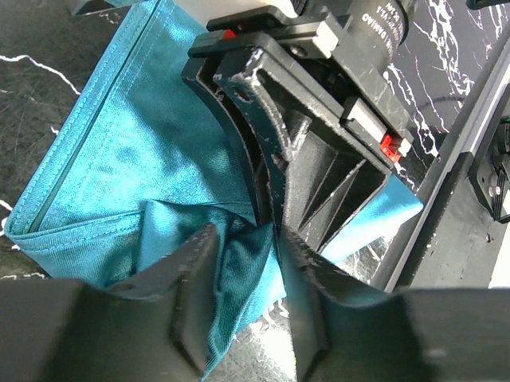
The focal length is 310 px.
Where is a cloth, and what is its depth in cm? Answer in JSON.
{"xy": [139, 169], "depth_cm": 15.5}
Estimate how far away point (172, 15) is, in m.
0.169
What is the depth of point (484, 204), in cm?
35.0
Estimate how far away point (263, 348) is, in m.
0.188
